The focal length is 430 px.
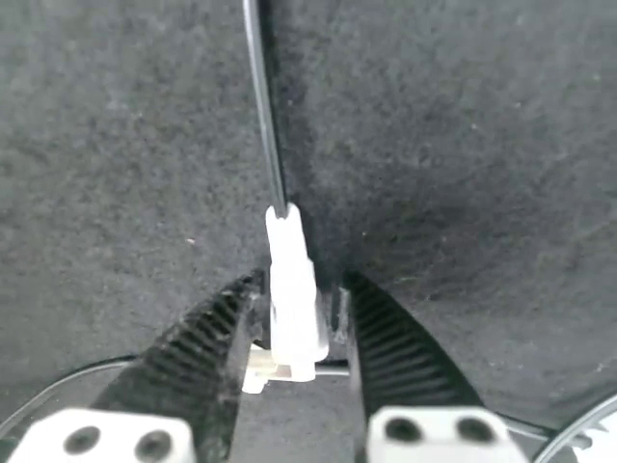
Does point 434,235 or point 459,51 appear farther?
point 434,235

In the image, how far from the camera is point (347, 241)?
0.11 metres

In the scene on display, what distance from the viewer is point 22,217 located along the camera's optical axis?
114 millimetres

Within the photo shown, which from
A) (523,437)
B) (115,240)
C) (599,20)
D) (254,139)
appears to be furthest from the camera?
(523,437)

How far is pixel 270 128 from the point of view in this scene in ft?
0.28

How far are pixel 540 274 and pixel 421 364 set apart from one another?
4.0cm

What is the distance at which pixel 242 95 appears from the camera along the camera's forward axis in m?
0.08

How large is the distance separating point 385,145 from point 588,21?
0.125 feet

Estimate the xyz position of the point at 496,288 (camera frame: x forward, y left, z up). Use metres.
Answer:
(0.113, -0.045, -0.015)

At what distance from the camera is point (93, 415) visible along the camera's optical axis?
3.15 inches

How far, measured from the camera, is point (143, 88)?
8.4 centimetres

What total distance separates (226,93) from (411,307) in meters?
0.07

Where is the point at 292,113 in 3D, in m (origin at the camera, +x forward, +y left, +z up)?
(0.084, 0.005, 0.023)

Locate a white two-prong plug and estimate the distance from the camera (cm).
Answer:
(288, 279), 10.7 cm

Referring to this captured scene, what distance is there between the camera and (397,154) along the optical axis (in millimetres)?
88

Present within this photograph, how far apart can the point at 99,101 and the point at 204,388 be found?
0.06 meters

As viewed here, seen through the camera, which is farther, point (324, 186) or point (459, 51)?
point (324, 186)

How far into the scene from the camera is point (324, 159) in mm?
91
